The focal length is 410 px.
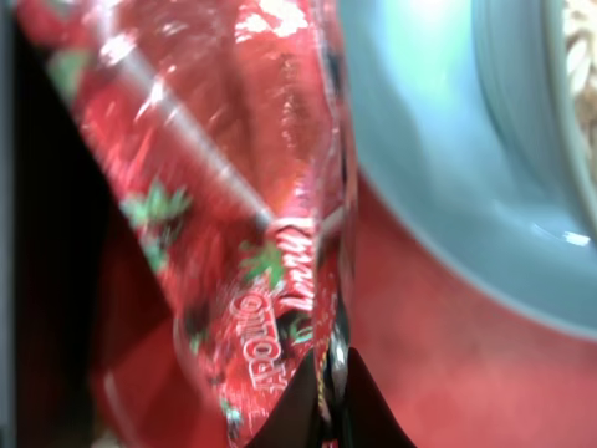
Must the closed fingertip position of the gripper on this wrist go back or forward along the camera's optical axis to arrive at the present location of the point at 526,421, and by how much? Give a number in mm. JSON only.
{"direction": "forward", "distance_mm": 18}

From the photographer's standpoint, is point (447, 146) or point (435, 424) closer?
point (447, 146)

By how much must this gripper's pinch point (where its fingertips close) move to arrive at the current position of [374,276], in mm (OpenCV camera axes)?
(11, -21, 3)

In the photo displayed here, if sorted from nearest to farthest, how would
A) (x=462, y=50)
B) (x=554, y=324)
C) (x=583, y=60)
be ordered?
(x=583, y=60) → (x=462, y=50) → (x=554, y=324)

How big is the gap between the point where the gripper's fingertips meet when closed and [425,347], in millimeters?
28

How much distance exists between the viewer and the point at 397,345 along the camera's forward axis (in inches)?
4.12

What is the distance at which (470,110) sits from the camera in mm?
84

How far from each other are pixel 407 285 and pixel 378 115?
0.138 feet

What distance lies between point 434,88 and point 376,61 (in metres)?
0.014

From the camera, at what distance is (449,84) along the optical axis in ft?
0.270

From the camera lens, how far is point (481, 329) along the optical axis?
4.06 inches

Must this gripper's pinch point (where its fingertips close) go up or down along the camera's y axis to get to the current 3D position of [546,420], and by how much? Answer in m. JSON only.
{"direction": "down", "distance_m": 0.025}

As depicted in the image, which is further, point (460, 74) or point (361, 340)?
point (361, 340)

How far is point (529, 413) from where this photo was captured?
0.112 m

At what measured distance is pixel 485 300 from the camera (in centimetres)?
10.0

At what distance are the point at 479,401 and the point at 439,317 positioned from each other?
0.104ft

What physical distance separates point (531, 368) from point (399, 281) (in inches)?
1.93

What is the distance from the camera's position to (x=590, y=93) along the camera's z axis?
5.7 centimetres

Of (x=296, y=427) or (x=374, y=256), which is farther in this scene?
(x=374, y=256)

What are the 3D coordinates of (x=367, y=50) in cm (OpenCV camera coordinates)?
(1.4, -3.5, 8.1)

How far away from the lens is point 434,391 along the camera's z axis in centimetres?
10.9

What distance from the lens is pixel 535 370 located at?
4.22 inches

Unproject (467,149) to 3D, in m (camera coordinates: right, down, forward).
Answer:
(0.038, -0.017, 0.087)

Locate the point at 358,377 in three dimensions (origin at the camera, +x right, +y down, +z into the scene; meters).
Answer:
(0.011, 0.029, 0.074)

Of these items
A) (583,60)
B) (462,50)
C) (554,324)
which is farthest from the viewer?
(554,324)

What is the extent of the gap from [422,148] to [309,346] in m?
0.050
